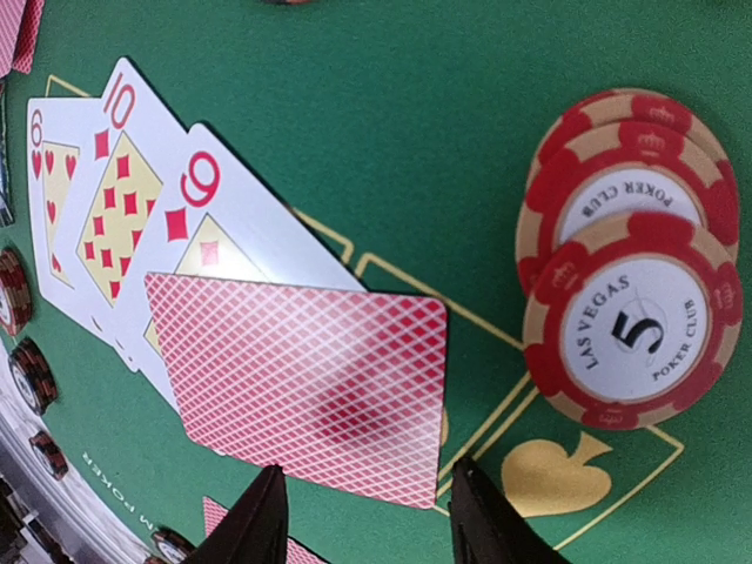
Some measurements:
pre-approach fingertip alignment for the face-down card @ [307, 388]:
left 16 millimetres, up 19 millimetres
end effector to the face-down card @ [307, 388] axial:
16 millimetres
